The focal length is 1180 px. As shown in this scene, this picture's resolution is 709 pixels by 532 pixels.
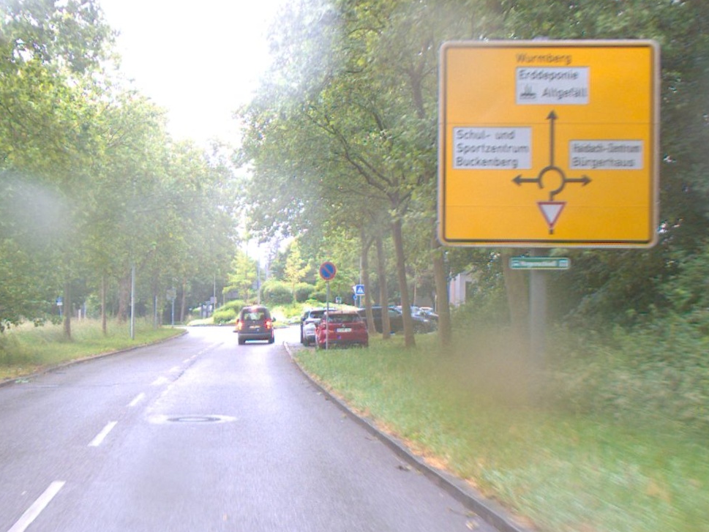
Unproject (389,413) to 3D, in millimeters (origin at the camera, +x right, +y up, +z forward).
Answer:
(440, -1792, 15138)

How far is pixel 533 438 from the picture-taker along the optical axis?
11.5 metres

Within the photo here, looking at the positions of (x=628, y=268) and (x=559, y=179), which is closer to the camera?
(x=559, y=179)

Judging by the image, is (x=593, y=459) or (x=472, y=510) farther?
(x=593, y=459)

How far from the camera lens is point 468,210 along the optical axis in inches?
605

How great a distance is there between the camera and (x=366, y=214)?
15.6 metres

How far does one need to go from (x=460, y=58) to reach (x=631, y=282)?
35.3 ft

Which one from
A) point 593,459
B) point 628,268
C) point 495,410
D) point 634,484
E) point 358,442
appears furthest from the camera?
point 628,268

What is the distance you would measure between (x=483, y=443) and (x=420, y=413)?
124 inches

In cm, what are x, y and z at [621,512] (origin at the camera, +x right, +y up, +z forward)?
(166, -147, 751)

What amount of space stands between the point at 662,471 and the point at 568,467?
2.37ft

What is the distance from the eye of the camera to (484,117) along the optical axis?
15470 mm

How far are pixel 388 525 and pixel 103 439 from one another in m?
6.38

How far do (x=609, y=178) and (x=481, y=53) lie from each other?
7.35ft

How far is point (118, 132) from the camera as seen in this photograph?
174ft

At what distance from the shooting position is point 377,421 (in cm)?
1532

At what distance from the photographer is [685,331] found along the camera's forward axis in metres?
15.9

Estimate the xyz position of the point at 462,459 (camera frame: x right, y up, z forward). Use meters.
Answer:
(0.97, -1.68, 10.83)

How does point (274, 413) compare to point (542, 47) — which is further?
point (274, 413)

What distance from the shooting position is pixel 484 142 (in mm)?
15446

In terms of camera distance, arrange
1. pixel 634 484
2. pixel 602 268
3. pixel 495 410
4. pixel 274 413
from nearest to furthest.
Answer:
pixel 634 484, pixel 495 410, pixel 274 413, pixel 602 268

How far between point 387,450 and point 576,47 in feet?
19.0

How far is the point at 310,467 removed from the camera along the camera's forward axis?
11833 mm
